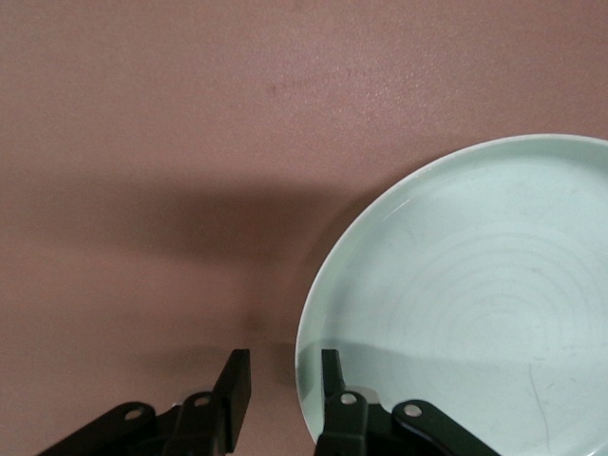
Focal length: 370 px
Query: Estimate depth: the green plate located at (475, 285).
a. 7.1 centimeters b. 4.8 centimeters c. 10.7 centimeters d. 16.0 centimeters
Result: d
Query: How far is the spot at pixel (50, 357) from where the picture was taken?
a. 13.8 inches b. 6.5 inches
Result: b
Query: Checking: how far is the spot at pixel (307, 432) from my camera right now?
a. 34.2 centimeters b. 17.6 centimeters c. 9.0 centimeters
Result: b
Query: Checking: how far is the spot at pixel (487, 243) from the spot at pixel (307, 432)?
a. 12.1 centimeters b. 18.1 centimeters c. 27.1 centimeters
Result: a
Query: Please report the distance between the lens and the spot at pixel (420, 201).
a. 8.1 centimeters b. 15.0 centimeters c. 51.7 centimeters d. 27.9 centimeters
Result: b
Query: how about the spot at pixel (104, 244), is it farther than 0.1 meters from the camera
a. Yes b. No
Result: a
